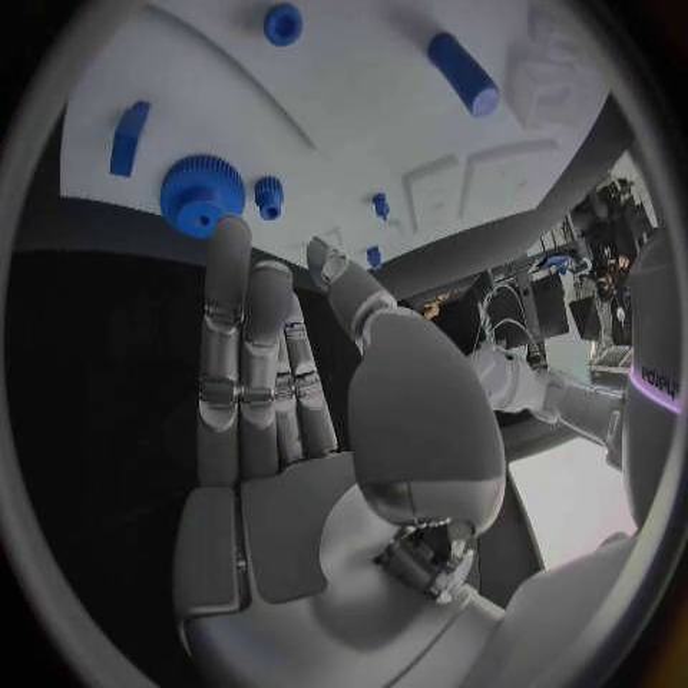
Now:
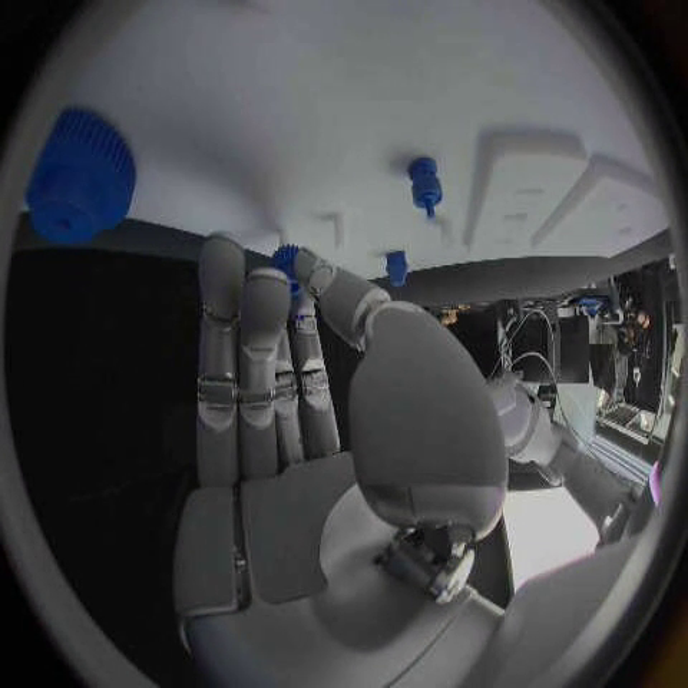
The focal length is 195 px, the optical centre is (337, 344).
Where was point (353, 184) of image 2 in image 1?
[346, 211]
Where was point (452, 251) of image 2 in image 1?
[409, 239]
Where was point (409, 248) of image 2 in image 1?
[380, 244]
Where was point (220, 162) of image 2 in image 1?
[284, 205]
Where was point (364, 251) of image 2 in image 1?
[354, 251]
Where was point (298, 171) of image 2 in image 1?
[320, 208]
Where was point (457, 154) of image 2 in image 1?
[394, 187]
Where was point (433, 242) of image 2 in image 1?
[394, 236]
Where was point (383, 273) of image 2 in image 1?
[367, 264]
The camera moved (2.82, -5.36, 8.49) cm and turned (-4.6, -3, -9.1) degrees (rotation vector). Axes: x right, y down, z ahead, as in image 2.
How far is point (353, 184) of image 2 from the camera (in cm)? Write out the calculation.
Same point in image 1: (346, 211)
Lens distortion: too large to triangulate
Depth by eye ≈ 8.7 cm
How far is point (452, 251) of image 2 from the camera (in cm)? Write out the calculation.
Same point in image 1: (409, 239)
Lens distortion: too large to triangulate
Depth by eye ≈ 16.5 cm
